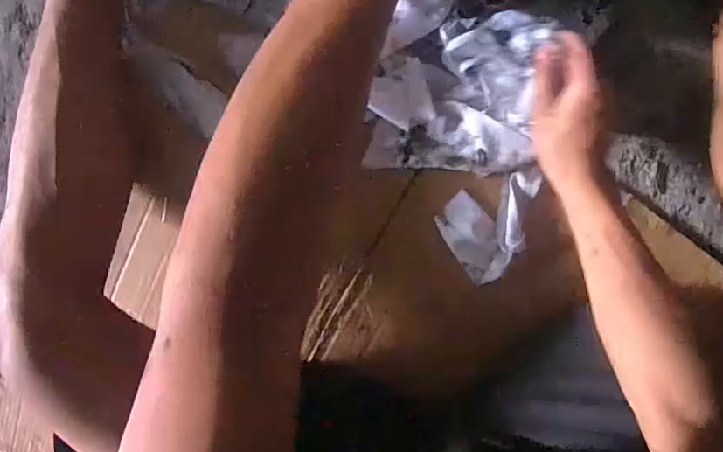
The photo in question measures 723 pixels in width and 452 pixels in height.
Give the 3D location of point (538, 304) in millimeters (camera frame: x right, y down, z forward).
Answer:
(175, 79, 512)

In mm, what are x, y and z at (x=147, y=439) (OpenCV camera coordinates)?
(-91, 85, 196)

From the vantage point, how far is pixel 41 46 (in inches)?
16.02

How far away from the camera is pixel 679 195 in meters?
0.54

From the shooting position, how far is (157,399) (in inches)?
8.04

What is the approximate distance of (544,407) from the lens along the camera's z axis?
0.49 m

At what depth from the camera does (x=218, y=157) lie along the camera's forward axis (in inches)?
9.39

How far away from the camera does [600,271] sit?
415 mm

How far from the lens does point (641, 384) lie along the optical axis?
37.1cm

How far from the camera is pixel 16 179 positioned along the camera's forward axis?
1.329 feet

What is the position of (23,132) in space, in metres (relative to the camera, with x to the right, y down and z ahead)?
(-0.306, -0.081, 0.405)

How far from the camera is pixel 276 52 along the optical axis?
0.25 metres
